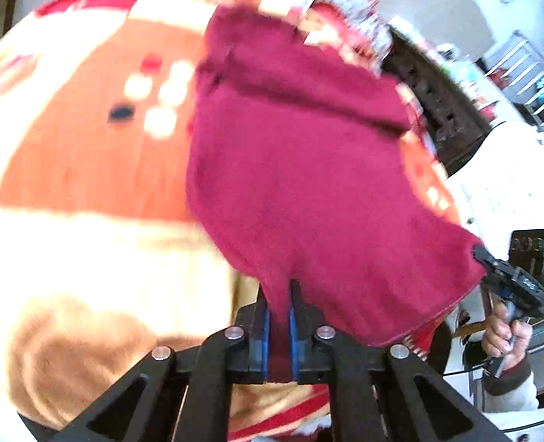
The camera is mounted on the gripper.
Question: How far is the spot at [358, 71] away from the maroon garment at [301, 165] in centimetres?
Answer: 25.5 cm

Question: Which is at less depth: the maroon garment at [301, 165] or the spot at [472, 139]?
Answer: the maroon garment at [301, 165]

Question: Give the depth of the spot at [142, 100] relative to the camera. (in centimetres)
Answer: 18.2 cm

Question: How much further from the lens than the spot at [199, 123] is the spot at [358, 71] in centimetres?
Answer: 13.2 cm

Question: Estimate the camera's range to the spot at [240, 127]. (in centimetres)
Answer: 21.6 cm

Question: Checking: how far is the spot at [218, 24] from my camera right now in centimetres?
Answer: 22.8 cm

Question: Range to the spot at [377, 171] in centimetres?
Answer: 28.7 cm

